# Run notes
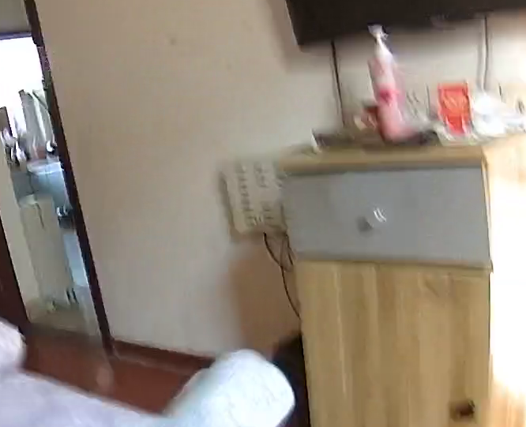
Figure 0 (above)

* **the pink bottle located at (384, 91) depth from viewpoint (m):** 1.11
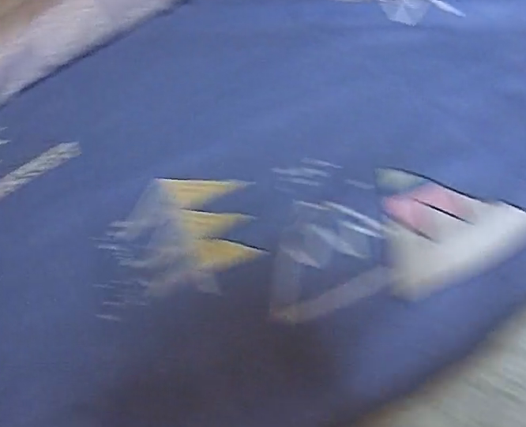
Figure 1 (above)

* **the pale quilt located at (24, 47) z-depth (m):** 0.77
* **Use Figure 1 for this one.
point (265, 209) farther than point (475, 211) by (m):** 0.06
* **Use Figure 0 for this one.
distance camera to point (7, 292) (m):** 2.52
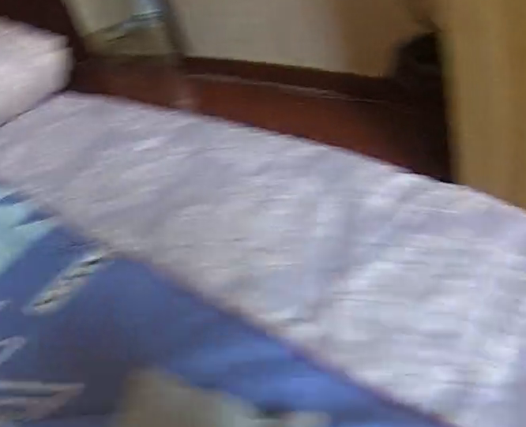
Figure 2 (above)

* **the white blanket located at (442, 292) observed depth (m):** 0.28
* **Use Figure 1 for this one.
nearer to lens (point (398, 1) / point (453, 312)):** point (453, 312)
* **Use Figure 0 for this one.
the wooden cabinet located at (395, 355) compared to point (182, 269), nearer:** wooden cabinet located at (395, 355)
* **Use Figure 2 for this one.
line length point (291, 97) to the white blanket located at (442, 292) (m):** 1.38
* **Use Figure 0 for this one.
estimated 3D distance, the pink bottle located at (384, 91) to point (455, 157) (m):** 0.32
